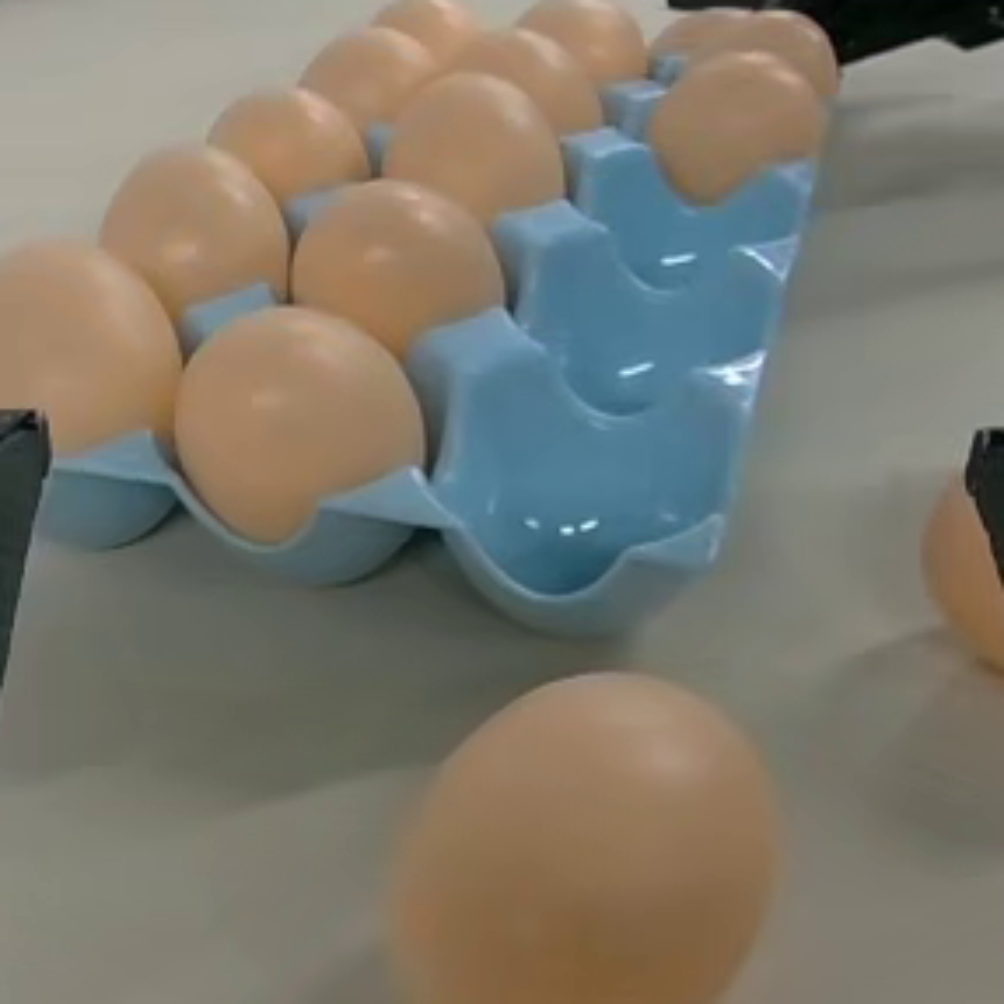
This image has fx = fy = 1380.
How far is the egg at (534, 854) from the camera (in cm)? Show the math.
Real size ≈ 3.7 cm
Endpoints: (423, 799), (742, 958)
Size in pixels = √((742 - 423)² + (958 - 799)²) = 356 px
Depth = focal length · real size / size in pixels = 1380 · 3.7 / 356 = 14.3 cm
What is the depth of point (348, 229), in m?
0.246
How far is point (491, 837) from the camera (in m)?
0.141
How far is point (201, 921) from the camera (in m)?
0.175
